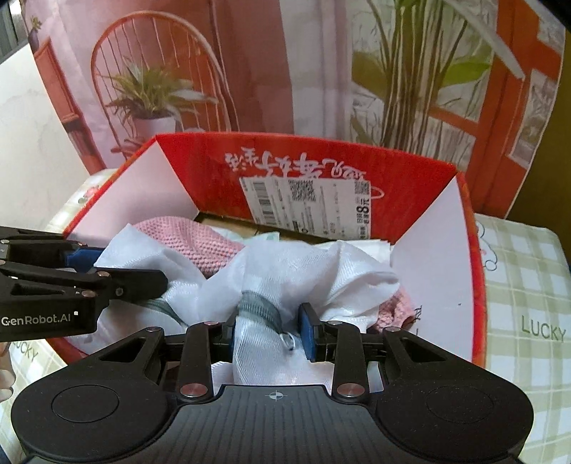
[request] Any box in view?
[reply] yep
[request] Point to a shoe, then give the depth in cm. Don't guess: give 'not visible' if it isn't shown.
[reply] not visible
